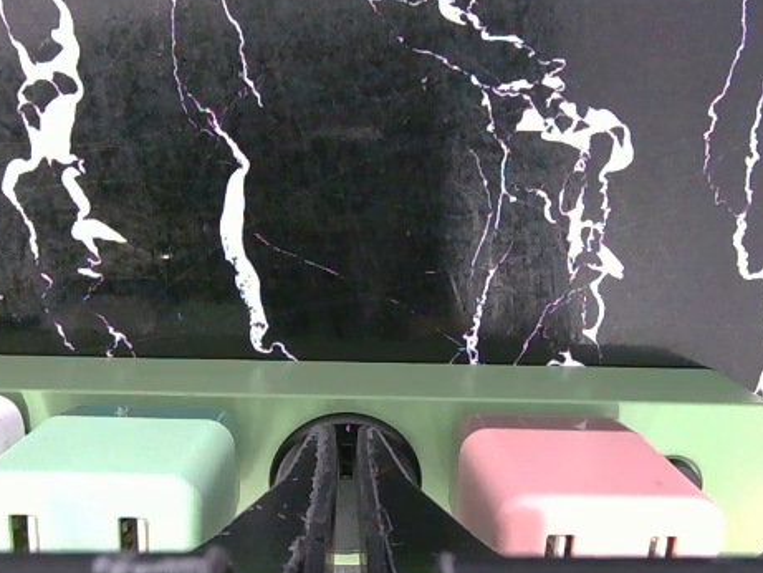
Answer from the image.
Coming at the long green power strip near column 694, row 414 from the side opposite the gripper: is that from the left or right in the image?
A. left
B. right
B
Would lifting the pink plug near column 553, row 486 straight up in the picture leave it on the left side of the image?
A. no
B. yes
A
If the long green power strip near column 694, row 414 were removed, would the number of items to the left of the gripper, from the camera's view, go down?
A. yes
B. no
B
